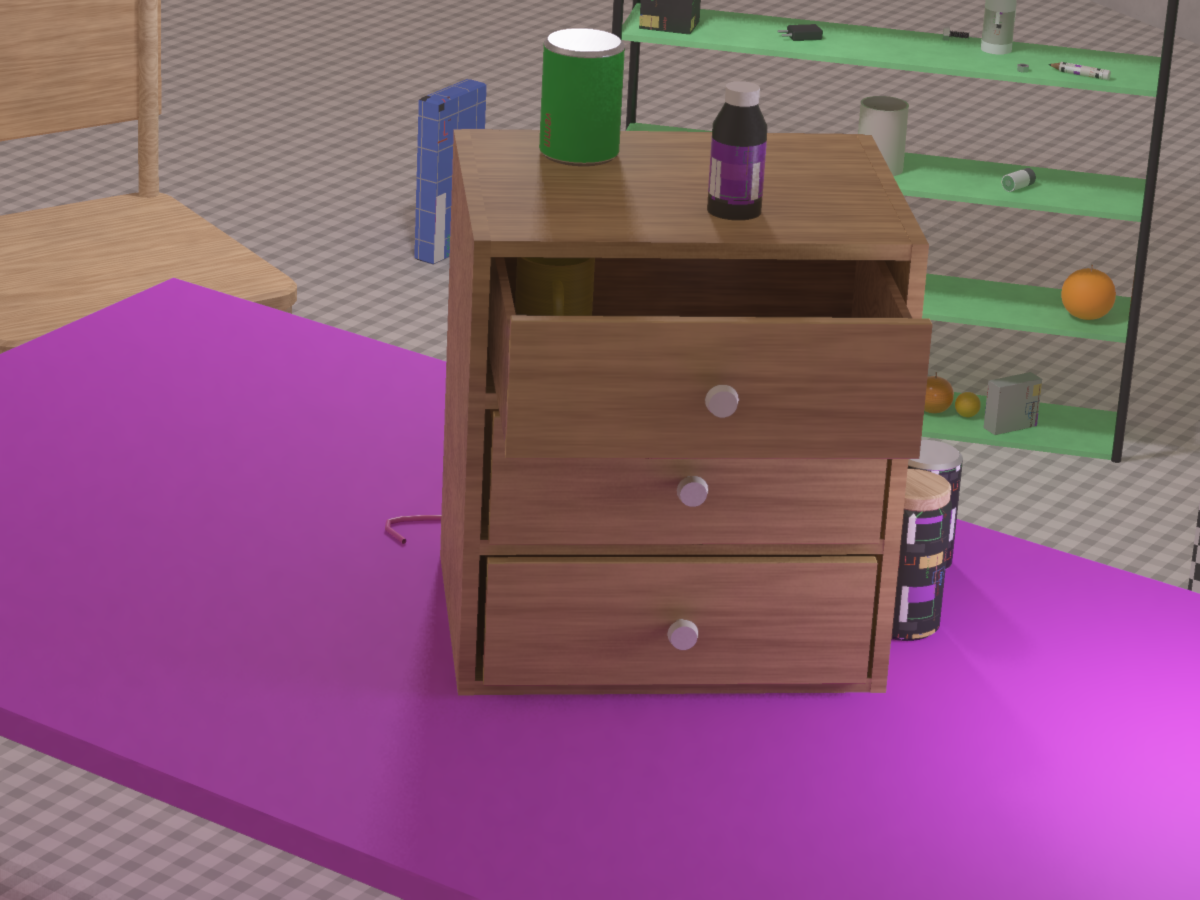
Could you estimate how far pixel (343, 565) is from the camera, in m?

The distance between the camera and pixel (343, 565) comes out to 3.27 m.

How far back from the lens is the bottle at (738, 155), in m?

From the viewpoint of this photo, the bottle at (738, 155) is 2.91 m away.

Checking: how far is the can at (581, 97) from my camera right now, in m?

The picture puts the can at (581, 97) at a depth of 3.01 m.

Depth reading at pixel (695, 551), in m?

Pixel (695, 551) lies at roughly 3.01 m from the camera.

farther from camera: pixel (94, 347) than pixel (598, 639)? Reply YES or NO.

YES

Tell me how far into the scene pixel (570, 576) sits, measured from the camera. Give it in m.

The camera is separated from pixel (570, 576) by 2.99 m.

